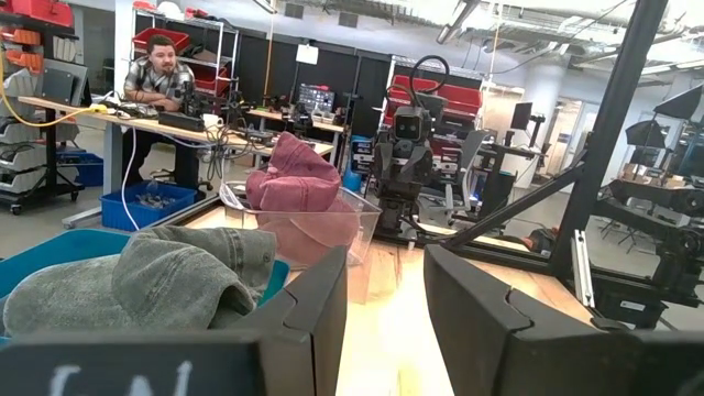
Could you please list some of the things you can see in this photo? I can see folded cloths, a clear bin, a teal bin, robot arms, desks, shelves and a seated person.
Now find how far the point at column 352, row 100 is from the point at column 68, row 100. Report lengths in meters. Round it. 2.6 meters
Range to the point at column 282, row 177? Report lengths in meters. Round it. 0.5 meters
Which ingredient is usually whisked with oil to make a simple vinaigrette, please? Vinegar
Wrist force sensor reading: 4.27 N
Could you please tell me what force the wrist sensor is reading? The wrist force sensor is reading 4.27 N.
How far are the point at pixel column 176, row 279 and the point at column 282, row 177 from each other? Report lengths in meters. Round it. 0.3 meters
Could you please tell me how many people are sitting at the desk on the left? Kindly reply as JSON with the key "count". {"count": 1}
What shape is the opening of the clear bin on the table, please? The opening of the clear bin looks roughly rectangular.
